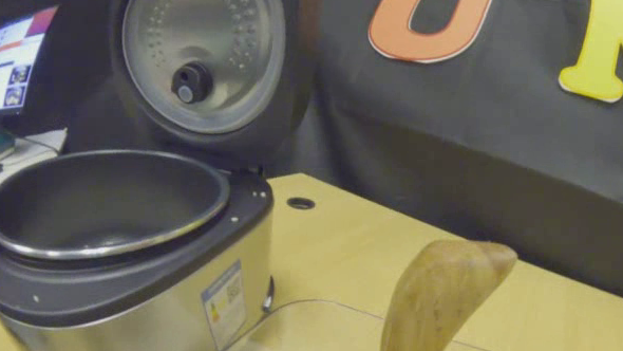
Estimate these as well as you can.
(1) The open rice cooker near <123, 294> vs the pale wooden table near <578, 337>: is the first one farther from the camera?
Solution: No.
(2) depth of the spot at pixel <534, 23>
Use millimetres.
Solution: 505 mm.
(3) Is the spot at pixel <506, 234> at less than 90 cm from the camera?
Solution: Yes.
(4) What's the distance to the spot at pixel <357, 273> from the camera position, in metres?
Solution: 0.43 m.
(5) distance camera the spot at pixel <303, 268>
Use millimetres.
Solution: 431 mm.
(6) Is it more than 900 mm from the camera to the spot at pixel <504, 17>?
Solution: No.
